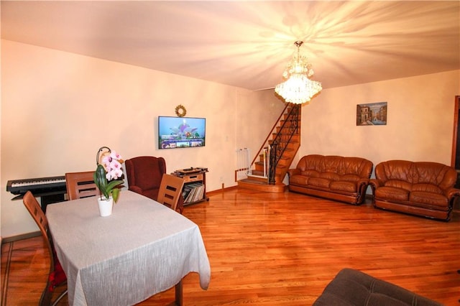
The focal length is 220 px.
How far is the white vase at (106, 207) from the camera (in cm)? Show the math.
Edges: (103, 196), (103, 217)
Physical size: about 17.2 cm
Size in pixels = 217 - 196 = 21 px
Depth = focal length * physical size / size in pixels = 220 * 17.2 / 21 = 180.2 cm
